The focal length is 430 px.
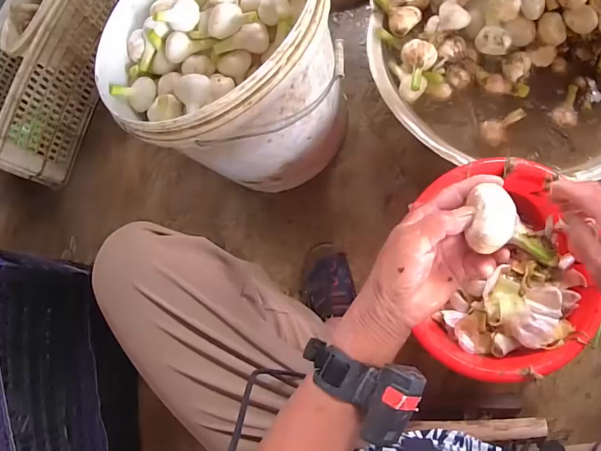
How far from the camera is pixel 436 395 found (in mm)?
679

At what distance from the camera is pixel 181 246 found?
0.42m

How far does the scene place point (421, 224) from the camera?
12.85 inches

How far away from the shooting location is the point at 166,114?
0.53 meters

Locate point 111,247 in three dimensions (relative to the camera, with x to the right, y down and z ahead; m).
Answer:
(-0.197, 0.019, 0.412)

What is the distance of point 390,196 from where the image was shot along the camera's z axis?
78.2 cm

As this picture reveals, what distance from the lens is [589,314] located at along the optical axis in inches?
17.91

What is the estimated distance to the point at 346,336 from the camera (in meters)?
0.35

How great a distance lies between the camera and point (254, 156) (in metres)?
0.60

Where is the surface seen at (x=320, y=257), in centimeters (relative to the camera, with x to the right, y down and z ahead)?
(3.4, 5.4, 73.7)

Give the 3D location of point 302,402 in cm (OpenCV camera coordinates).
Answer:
(-0.6, 14.7, 34.7)

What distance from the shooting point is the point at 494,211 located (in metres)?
0.31

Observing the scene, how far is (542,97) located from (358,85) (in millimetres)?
353
